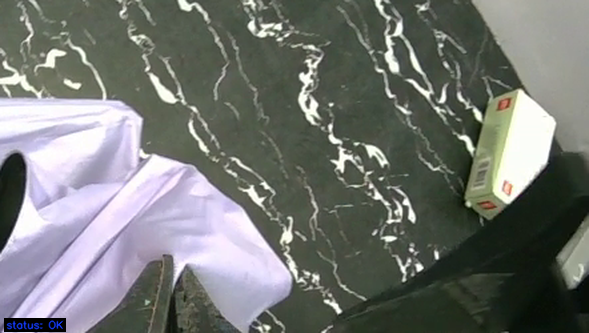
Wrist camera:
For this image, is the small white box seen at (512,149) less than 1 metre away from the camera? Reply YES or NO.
YES
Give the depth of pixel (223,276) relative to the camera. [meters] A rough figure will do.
~0.18 metres
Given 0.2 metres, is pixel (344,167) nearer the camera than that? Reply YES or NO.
NO
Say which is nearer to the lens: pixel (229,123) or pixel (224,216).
pixel (224,216)
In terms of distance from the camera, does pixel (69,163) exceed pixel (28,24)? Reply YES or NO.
NO
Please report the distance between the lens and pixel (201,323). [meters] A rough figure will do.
~0.10 metres
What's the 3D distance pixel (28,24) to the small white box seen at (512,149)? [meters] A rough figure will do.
~0.42 metres
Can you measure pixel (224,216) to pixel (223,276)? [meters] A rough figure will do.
~0.03 metres
